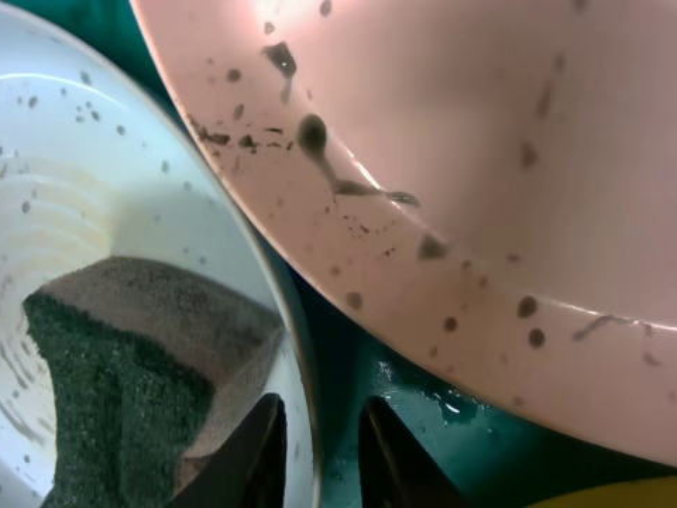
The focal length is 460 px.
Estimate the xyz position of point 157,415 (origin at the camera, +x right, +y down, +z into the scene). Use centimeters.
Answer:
(-3.6, 3.2, 8.8)

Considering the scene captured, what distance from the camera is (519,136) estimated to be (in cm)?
7.9

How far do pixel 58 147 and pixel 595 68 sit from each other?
122 mm

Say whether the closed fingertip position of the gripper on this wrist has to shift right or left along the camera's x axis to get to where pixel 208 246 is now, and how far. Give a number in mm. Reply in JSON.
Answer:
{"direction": "left", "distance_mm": 27}

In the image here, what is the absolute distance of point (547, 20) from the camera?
7.3 cm

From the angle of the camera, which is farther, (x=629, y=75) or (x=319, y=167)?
(x=319, y=167)

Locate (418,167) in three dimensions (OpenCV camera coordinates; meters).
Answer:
(0.015, -0.016, 0.088)

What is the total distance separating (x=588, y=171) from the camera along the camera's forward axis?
0.078 metres

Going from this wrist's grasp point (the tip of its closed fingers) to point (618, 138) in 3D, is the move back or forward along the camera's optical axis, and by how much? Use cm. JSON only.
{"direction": "back", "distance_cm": 2.0}

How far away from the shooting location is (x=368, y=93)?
0.282 ft

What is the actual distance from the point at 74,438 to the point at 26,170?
0.076m

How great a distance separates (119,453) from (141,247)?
0.049 m

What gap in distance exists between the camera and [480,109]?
80 mm

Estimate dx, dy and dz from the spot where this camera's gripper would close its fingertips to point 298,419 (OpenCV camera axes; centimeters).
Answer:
(-0.6, 0.7, 1.8)

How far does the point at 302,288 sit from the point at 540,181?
5.5 centimetres

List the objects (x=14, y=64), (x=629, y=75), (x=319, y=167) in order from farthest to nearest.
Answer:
(x=14, y=64) > (x=319, y=167) > (x=629, y=75)

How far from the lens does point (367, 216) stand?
9.1 cm

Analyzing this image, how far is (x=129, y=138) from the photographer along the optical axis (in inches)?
4.29

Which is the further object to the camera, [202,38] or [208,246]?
[208,246]

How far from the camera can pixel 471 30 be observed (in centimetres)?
7.6

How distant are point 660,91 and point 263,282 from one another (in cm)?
8.2

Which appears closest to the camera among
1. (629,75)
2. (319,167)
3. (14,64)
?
(629,75)

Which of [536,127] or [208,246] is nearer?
[536,127]

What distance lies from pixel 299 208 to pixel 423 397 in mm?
52

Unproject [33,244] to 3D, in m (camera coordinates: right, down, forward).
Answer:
(-0.090, -0.003, 0.131)

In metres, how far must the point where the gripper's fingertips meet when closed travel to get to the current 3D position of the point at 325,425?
0.023

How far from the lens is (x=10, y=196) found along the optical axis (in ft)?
0.420
